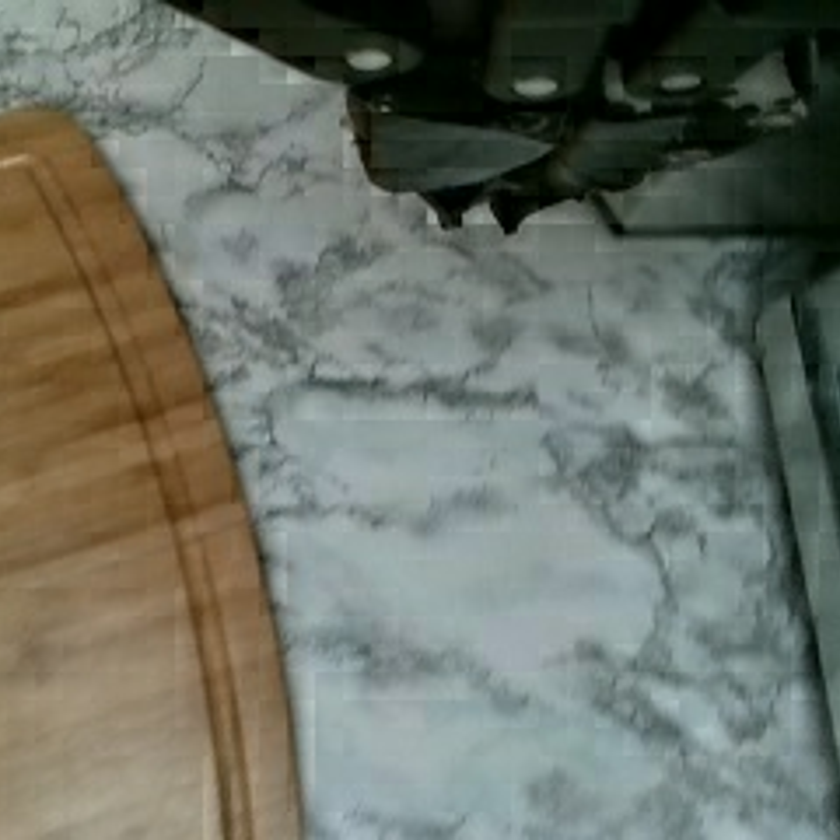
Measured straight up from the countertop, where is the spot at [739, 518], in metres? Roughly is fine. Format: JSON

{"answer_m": 0.00}

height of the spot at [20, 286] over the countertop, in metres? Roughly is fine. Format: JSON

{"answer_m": 0.02}

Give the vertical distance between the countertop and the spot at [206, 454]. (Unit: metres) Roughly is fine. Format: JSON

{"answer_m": 0.02}

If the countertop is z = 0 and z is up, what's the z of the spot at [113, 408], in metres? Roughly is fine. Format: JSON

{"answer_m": 0.02}

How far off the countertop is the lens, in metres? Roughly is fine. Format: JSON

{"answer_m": 0.38}

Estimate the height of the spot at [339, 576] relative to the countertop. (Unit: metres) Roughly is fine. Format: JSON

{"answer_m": 0.00}

